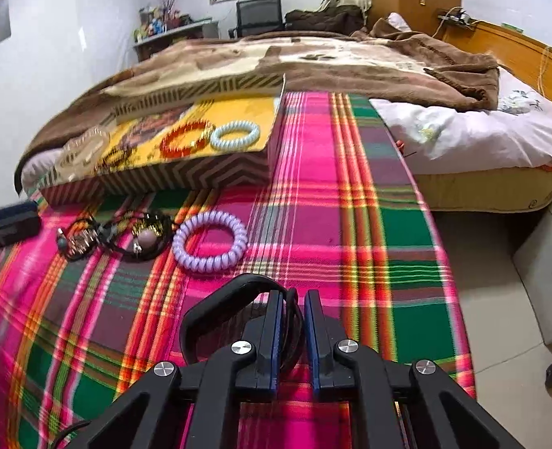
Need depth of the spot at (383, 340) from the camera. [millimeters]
115 mm
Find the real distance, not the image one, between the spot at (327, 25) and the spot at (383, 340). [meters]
2.290 m
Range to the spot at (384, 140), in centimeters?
24.7 cm
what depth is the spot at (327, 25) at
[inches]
62.3 in
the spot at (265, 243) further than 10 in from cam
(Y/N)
N
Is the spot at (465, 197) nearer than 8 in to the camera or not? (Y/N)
N
